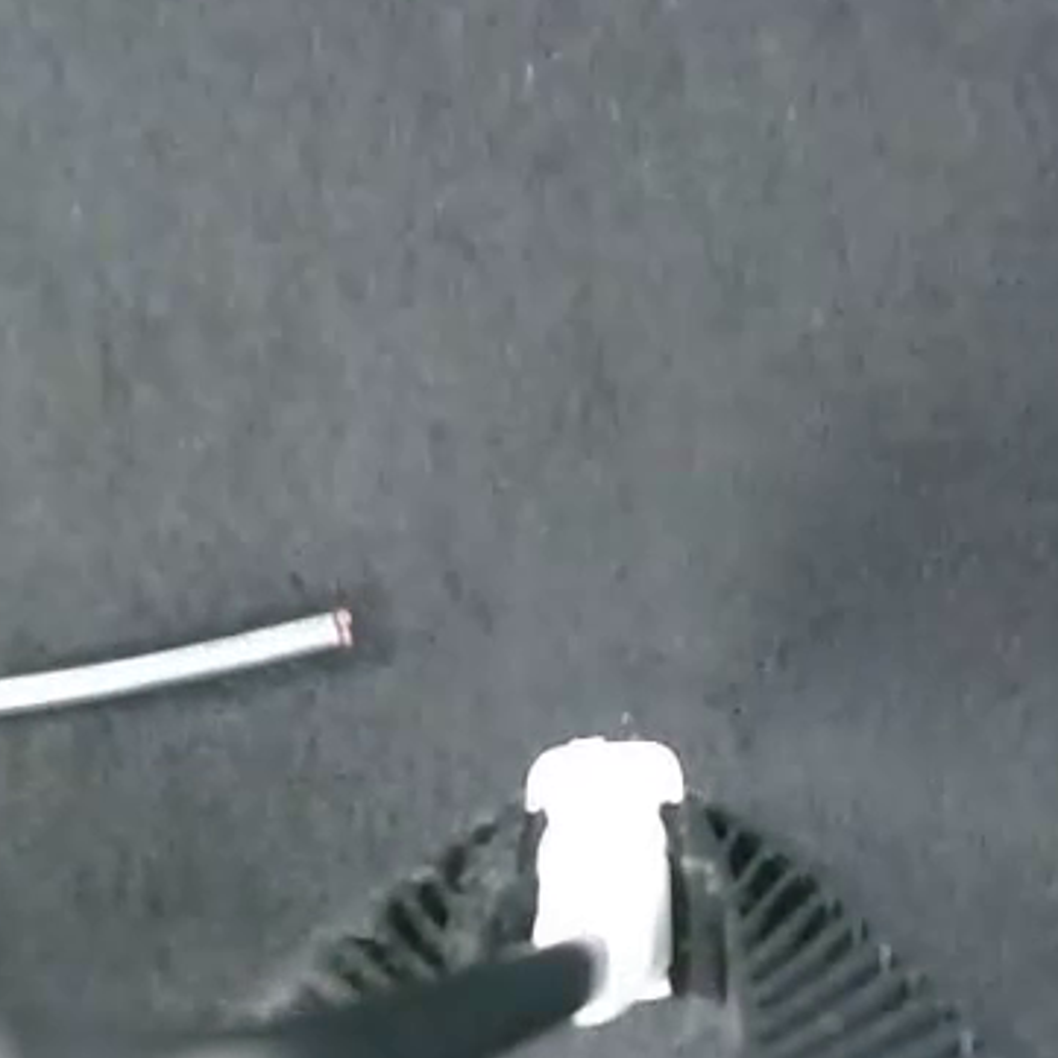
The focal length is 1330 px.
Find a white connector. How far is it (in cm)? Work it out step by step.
Location: (602, 795)
Edges: (540, 882), (669, 882)
Apparent size = 669 - 540 = 129 px
Real size ≈ 1.1 cm
Depth = focal length * real size / apparent size = 1330 * 1.1 / 129 = 11.3 cm
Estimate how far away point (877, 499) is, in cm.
17.0
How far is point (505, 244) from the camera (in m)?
0.164
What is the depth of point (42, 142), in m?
0.160
